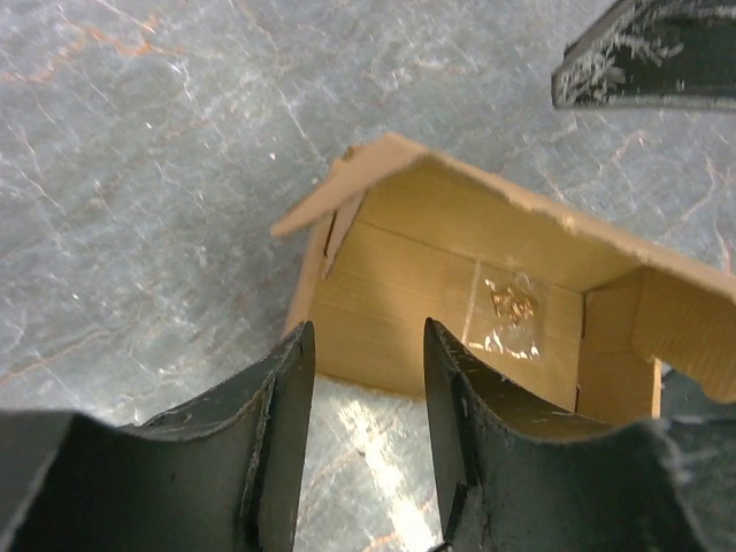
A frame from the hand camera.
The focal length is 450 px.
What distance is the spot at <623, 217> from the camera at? 31.9 cm
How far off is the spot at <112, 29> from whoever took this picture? 23.4 cm
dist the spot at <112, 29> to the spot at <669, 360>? 32.8 cm
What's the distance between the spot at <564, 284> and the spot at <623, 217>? 8.5 cm
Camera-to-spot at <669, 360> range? 21.5 cm
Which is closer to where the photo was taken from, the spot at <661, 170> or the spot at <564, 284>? the spot at <564, 284>
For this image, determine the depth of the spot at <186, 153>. 23.0 cm
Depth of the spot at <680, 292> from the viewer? 21.8 cm
